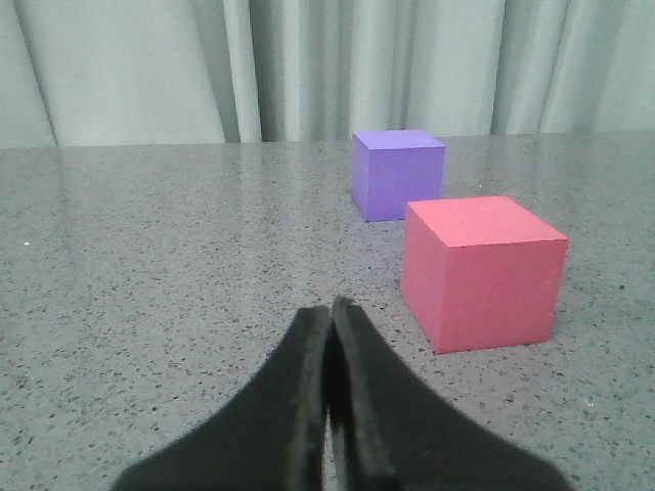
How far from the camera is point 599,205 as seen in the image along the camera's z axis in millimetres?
440

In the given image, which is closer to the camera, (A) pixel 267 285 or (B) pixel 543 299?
(B) pixel 543 299

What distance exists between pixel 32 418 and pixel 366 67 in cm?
53.3

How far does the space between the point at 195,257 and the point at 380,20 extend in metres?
0.407

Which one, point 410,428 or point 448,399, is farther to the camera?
point 448,399

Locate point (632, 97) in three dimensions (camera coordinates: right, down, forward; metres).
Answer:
(0.427, -0.175, 0.710)

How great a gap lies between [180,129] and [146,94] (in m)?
0.054

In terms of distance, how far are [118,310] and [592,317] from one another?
263mm

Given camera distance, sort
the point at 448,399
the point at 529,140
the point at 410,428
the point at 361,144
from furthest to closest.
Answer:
the point at 529,140
the point at 361,144
the point at 448,399
the point at 410,428

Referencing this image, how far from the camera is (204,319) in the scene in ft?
0.904

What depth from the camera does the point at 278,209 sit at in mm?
427

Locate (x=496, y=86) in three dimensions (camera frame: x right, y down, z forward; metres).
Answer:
(0.224, -0.181, 0.670)

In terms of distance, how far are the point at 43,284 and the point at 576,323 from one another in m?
0.311

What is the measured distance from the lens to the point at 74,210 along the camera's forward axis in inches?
16.67

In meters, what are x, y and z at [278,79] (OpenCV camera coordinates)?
(-0.063, -0.184, 0.643)

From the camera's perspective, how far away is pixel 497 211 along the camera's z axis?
0.266 metres

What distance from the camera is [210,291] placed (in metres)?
0.304

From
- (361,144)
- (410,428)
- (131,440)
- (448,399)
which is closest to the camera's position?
(410,428)

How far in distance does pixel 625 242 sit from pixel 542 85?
364 mm

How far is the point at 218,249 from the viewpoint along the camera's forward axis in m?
0.357

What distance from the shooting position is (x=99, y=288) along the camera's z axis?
1.004 ft

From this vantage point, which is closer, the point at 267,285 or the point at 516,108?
the point at 267,285

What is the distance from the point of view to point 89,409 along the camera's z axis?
215 mm
